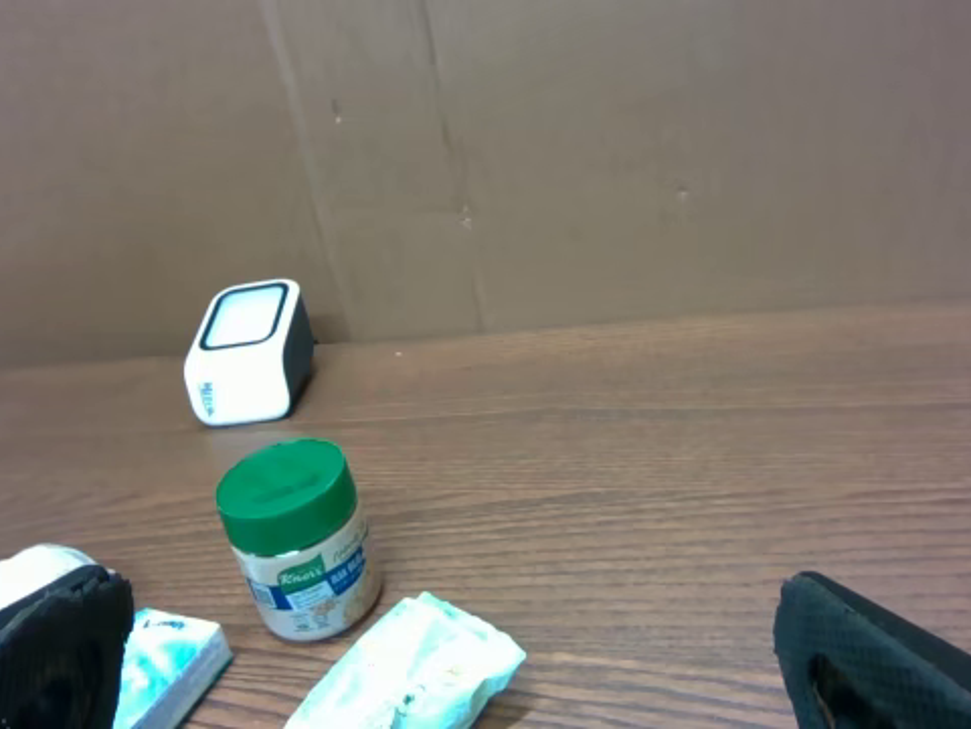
How much jaw opening does the green cap @ (284,495) require, in centimetres? Answer in JSON.
Answer: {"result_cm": 6.1}
Range to the light green packet @ (433,659), in centimetres? Answer in JSON.
Answer: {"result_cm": 27.0}
